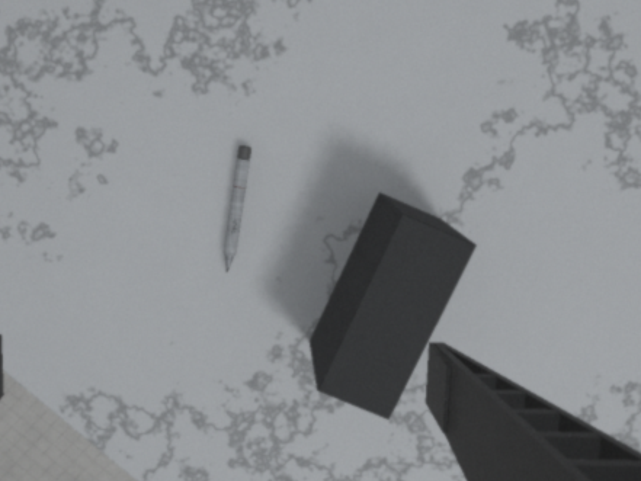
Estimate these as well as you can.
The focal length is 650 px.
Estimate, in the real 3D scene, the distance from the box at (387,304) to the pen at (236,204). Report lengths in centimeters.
about 12.3 centimeters
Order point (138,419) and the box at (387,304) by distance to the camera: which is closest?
the box at (387,304)
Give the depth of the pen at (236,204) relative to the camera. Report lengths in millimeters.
about 429 millimeters
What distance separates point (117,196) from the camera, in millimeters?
about 430 millimeters
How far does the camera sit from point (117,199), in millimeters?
about 431 millimeters
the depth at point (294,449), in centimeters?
about 48.3 centimeters
